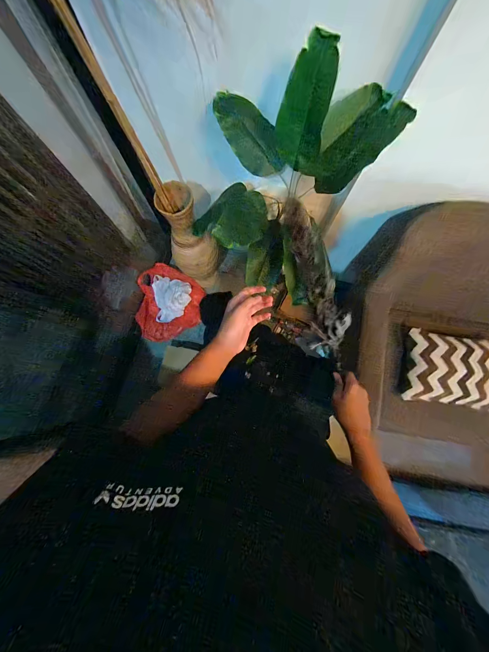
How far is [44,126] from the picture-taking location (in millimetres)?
907

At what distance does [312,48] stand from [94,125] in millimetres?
853

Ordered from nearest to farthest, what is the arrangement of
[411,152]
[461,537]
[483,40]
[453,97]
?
[483,40] → [453,97] → [411,152] → [461,537]

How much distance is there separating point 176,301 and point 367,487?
1.295 m

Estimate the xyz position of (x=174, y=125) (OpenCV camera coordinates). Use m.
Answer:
(-0.261, -0.751, 0.923)

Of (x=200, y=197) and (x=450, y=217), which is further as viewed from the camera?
(x=200, y=197)

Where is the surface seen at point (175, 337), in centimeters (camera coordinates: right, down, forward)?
(-42.5, 7.1, 151.0)

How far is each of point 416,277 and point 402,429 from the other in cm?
65.6

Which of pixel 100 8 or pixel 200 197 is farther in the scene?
pixel 200 197

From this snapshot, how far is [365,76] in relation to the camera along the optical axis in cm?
63.2

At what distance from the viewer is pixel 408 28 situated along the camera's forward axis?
1.777ft

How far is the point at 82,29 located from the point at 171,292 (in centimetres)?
100.9

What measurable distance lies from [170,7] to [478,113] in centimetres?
79.4

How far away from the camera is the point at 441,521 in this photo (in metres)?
0.878

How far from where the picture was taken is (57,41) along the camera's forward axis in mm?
701

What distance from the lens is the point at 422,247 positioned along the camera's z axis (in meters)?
0.732

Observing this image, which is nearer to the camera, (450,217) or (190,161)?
(450,217)

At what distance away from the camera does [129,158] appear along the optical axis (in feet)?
3.600

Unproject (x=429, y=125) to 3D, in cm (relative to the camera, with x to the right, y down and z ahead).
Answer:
(42.9, -46.4, 57.0)

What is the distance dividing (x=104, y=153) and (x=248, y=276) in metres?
0.869

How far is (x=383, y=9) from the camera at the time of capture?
546 mm

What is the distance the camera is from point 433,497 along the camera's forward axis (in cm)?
91.6

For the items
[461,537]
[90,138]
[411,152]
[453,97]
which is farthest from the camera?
[90,138]
